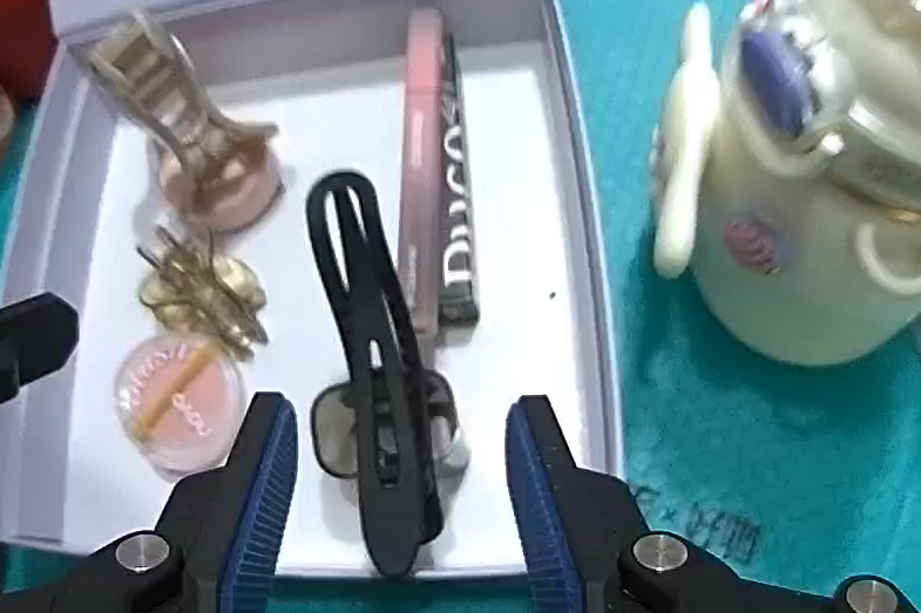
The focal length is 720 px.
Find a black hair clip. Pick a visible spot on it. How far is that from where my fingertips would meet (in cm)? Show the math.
Where the fingertips would meet: pixel (406, 421), depth ≈ 12.9 cm
Black hair clip: pixel (379, 429), depth ≈ 20.0 cm
Forward = object depth − fingertip depth = 20.0 − 12.9 = 7.1 cm
Right of the fingertips ≈ -0.7 cm
Down from the fingertips ≈ 2.3 cm
Straight-line distance = √(forward² + right² + down²) = √(7.1² + (-0.7)² + 2.3²) = 7.5 cm
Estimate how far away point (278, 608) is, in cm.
23.6
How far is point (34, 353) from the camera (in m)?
0.14
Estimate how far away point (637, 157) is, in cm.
28.5
